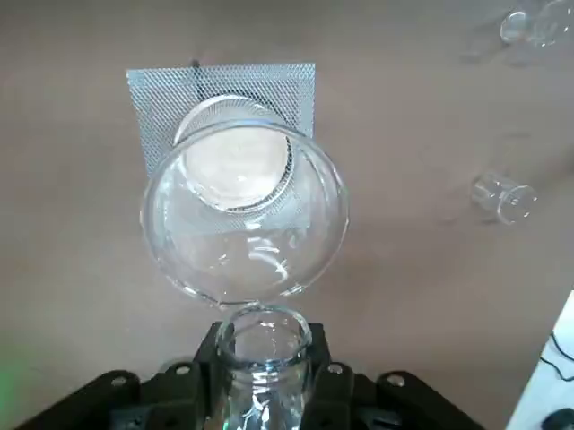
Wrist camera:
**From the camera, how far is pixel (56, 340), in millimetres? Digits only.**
458

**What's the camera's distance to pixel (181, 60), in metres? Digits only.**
0.341

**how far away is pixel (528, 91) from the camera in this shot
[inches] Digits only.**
16.4

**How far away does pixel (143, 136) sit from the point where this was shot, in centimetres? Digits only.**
24.2

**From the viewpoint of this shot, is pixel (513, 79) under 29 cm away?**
no

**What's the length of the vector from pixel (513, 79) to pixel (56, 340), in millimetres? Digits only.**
663

